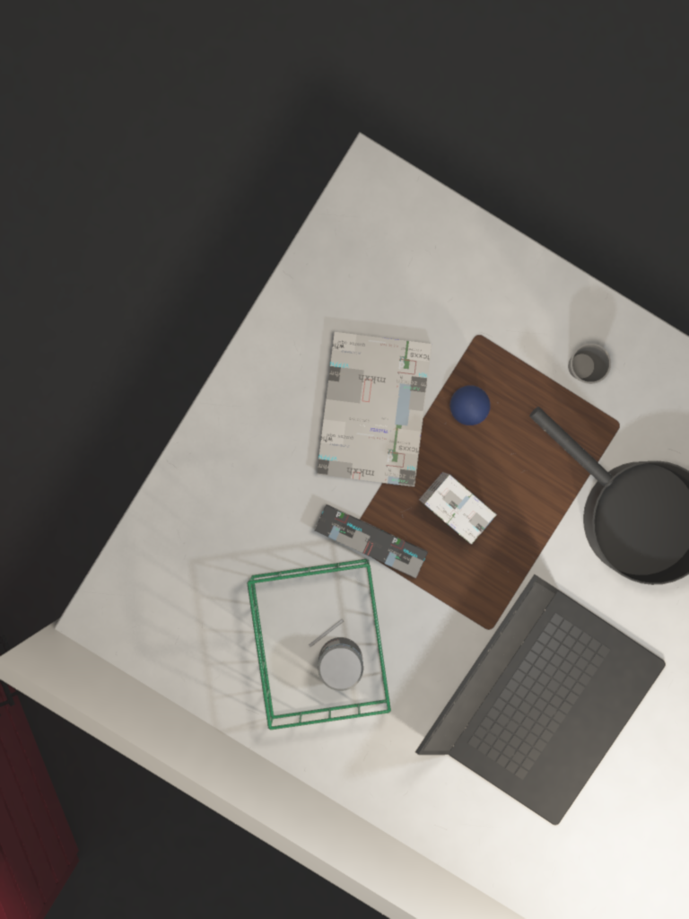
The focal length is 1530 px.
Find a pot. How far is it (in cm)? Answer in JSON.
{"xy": [633, 512], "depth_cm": 257.3}
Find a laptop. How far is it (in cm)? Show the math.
Location: (545, 701)
Endpoints: (490, 782), (600, 618)
Span in pixels = √((600 − 490)² + (782 − 618)²) = 197 px
Physical span ≈ 33.1 cm
Depth = focal length × physical span / span in pixels = 1530 × 33.1 / 197 = 257.1 cm
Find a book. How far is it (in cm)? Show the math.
Location: (374, 408)
Endpoints: (365, 479), (383, 337)
Span in pixels = √((383 − 365)² + (479 − 337)²) = 143 px
Physical span ≈ 23.7 cm
Depth = focal length × physical span / span in pixels = 1530 × 23.7 / 143 = 253.6 cm
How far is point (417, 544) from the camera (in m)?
2.58
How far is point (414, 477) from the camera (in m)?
2.55
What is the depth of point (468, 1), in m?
3.23
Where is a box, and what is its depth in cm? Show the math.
Location: (457, 507)
Endpoints: (445, 522), (469, 493)
Span in pixels = √((469 − 445)² + (522 − 493)²) = 38 px
Physical span ≈ 5.9 cm
Depth = focal length × physical span / span in pixels = 1530 × 5.9 / 38 = 237.6 cm
